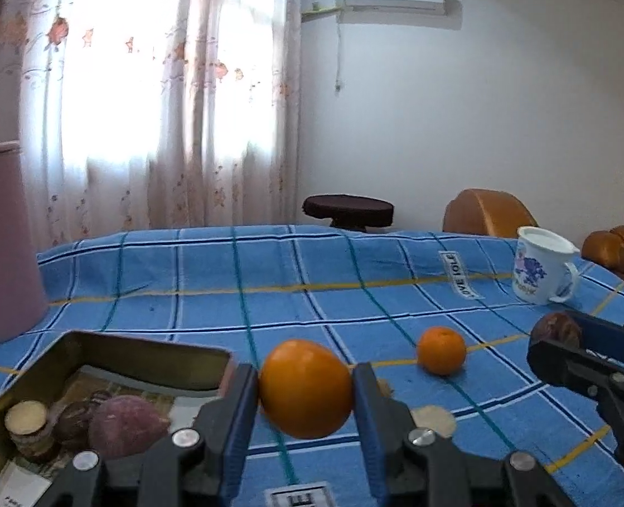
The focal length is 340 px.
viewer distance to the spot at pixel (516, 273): 45.9 centimeters.
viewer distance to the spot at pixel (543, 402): 22.5 centimeters.
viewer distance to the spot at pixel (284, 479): 16.8 centimeters.
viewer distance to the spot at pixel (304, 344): 11.9 centimeters.
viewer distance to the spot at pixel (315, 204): 216.1 centimeters.
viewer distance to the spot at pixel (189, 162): 142.7 centimeters.
